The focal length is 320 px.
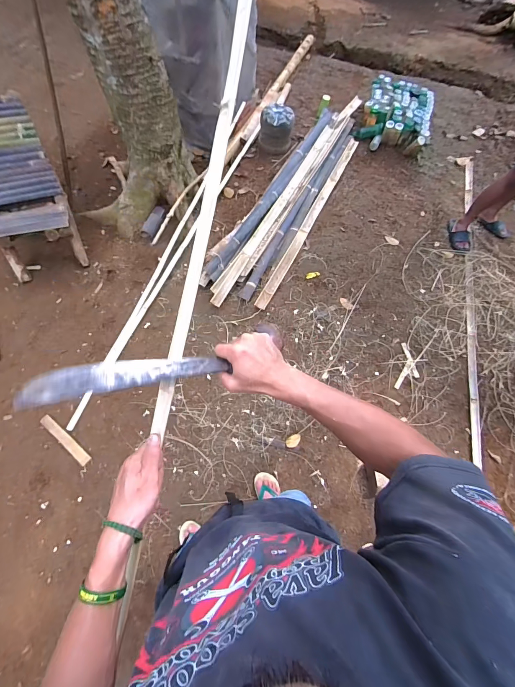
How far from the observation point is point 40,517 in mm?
1357

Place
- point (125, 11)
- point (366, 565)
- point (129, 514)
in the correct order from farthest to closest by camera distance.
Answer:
point (125, 11) > point (129, 514) > point (366, 565)

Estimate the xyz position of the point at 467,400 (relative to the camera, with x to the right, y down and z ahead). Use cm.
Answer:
(105.5, 28.6, 161.7)

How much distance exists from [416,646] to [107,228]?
2.445m

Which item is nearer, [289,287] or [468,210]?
[289,287]

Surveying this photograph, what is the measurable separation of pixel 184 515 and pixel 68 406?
2.475 ft

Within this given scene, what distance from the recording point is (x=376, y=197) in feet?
7.467

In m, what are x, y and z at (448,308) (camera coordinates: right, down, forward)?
(1.115, -0.202, 1.877)

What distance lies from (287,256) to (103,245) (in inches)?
47.07

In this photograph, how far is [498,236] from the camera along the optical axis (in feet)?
7.205

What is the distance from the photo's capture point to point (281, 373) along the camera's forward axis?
490mm

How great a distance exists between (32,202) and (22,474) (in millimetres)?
1464

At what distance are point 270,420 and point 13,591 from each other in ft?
3.977

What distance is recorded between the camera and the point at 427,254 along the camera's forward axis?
2.082 meters

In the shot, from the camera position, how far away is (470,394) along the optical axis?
1634mm

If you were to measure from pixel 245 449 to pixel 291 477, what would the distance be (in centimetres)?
24.1

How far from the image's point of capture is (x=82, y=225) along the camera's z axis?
2.174 metres

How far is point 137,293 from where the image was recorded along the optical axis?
6.168 feet

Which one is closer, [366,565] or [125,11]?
[366,565]

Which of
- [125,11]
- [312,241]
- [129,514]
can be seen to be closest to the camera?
[129,514]

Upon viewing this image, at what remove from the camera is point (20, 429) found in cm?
151.3

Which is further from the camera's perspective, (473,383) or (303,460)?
(473,383)

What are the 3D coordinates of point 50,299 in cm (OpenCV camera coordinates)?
(-120.1, -25.4, 186.3)
